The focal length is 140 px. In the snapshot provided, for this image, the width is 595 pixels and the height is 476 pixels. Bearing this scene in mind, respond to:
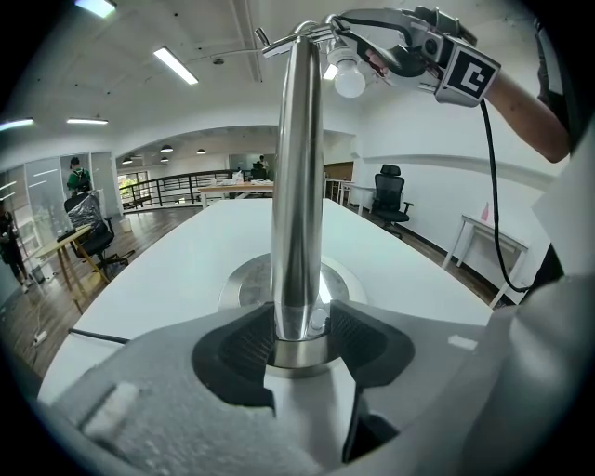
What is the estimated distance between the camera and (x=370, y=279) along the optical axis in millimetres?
205

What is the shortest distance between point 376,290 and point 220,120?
14.943ft

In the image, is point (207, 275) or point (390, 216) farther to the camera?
point (390, 216)

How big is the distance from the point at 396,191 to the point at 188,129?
518.2cm

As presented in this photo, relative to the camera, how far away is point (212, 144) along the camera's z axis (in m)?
4.048

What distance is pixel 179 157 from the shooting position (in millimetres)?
3996

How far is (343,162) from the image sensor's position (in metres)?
4.466

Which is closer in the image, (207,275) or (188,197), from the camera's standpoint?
(207,275)

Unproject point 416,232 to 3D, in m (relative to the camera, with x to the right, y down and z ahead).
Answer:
(2.273, -0.008, 2.219)

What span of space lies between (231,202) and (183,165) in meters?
5.918

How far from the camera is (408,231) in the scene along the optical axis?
2404 millimetres

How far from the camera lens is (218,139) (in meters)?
4.013

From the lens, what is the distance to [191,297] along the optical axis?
15.0 centimetres

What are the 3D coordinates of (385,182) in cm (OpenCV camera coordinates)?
(145.8, -85.5, 206.0)

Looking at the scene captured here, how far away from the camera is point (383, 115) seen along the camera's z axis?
93.78 inches

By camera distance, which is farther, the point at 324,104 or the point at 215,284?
the point at 324,104

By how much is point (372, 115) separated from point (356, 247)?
4.287 m
